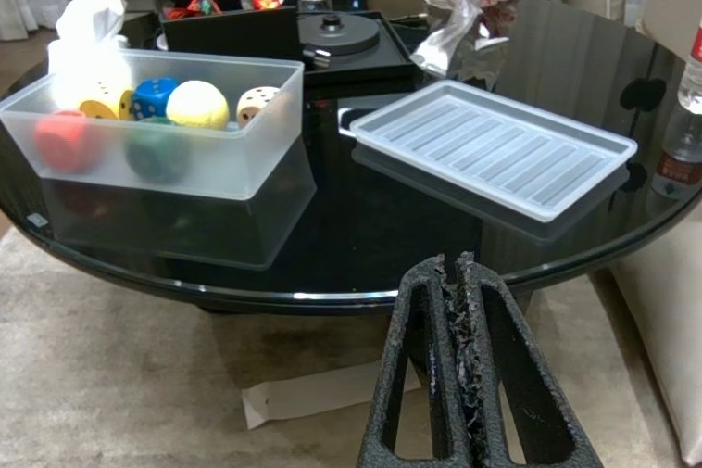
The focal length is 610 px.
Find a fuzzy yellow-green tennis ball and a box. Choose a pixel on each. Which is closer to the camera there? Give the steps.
Fuzzy yellow-green tennis ball: pixel (194, 109), depth ~ 61.9 cm
Box: pixel (231, 158), depth ~ 54.0 cm
Compare the depths: 54.0 < 61.9
Closer: box
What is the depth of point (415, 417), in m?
0.89
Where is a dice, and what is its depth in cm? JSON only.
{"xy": [154, 91], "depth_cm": 64.5}
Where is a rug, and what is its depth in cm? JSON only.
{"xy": [51, 449], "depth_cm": 85.1}
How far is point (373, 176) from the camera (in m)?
0.62
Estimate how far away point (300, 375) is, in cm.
95.0
